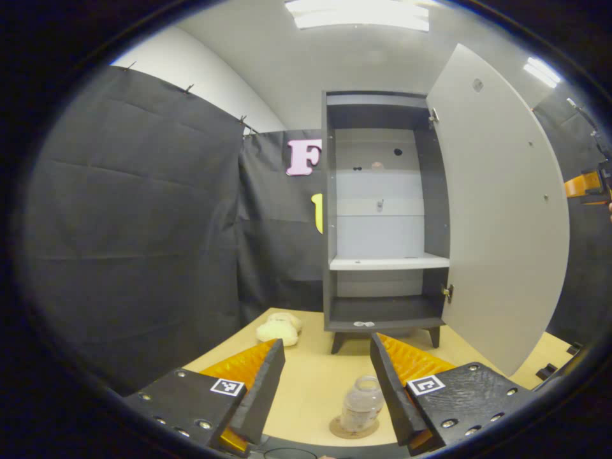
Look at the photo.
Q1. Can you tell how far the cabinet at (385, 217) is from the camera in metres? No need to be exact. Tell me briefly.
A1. The camera is 0.8m from the cabinet at (385, 217).

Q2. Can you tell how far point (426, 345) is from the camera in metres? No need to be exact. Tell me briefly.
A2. The camera is 0.5m from point (426, 345).

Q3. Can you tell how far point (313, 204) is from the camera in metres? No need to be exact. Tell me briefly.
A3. The camera is 1.3m from point (313, 204).

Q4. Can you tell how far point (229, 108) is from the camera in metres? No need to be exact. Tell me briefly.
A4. The camera is 1.7m from point (229, 108).

